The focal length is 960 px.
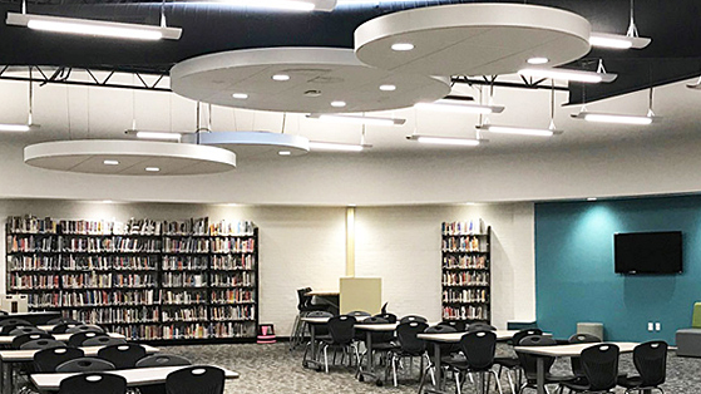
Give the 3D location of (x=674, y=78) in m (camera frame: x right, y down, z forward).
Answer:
(5.44, -1.99, 15.99)

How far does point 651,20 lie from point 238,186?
454 inches

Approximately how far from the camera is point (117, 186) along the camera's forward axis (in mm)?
19607

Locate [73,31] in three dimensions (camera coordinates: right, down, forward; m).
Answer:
(-2.87, -1.71, 9.91)

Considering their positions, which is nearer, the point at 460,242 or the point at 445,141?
the point at 445,141

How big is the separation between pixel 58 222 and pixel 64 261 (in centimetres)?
80

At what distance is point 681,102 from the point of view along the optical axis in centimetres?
1705

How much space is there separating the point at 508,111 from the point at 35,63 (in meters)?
11.4

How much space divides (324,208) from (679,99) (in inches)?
332

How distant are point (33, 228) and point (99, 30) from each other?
10971 millimetres

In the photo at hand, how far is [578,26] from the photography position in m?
7.71

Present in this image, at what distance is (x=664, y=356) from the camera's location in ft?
33.2

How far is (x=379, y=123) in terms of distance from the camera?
16.4 m

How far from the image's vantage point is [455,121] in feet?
65.9

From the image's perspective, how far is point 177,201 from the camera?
65.8 feet

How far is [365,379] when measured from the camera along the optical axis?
14.0 meters

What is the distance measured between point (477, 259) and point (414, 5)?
11137 millimetres

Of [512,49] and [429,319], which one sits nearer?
[512,49]

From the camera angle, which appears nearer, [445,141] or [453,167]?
[445,141]

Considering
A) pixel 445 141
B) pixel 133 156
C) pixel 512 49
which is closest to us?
pixel 512 49

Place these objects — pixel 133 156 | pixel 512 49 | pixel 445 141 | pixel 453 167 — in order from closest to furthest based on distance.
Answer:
1. pixel 512 49
2. pixel 133 156
3. pixel 445 141
4. pixel 453 167

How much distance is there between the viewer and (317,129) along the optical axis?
2054 centimetres

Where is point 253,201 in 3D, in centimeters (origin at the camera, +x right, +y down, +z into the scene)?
(-208, 9, 2062)
